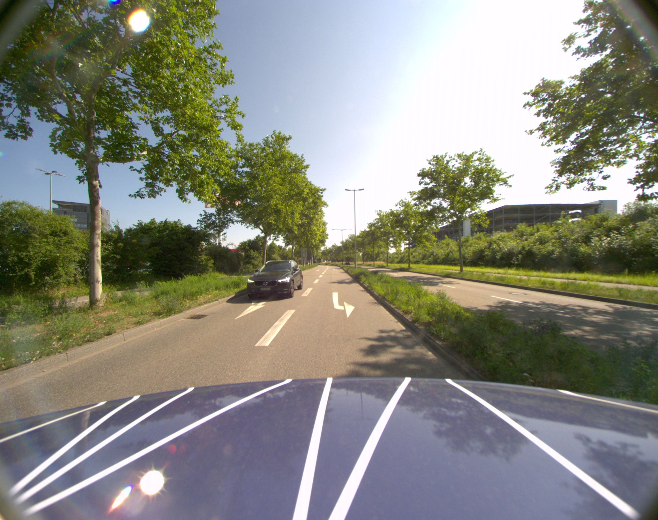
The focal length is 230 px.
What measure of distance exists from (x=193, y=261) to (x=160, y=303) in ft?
43.0

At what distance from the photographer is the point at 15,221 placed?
9637 mm

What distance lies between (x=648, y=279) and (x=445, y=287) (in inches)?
541

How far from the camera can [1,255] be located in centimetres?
987

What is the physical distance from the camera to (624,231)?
825 inches

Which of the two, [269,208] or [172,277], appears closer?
[269,208]

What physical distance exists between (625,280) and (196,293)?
25076 millimetres

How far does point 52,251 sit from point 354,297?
13.5 meters

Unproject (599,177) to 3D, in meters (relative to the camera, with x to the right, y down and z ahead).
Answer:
(11.26, -3.55, 9.66)

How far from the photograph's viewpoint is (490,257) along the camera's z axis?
3411 centimetres

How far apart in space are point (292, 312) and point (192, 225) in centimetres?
1717

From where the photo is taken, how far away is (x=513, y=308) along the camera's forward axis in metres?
8.13

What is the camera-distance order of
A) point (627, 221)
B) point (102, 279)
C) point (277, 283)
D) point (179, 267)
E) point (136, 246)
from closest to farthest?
point (277, 283) < point (102, 279) < point (136, 246) < point (179, 267) < point (627, 221)

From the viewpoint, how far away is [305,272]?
31.3m

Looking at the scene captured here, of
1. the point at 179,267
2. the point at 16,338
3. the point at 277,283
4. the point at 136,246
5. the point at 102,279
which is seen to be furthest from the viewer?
the point at 179,267

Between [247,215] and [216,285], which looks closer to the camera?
[216,285]

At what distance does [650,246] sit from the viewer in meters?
16.7

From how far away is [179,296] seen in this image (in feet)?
28.2

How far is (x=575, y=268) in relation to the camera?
2064 centimetres

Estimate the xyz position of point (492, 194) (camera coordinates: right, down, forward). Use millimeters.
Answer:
(13665, -5683, 19458)

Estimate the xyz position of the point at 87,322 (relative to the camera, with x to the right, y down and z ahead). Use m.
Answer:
(-6.01, 1.48, 5.73)

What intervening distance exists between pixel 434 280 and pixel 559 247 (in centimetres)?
1571
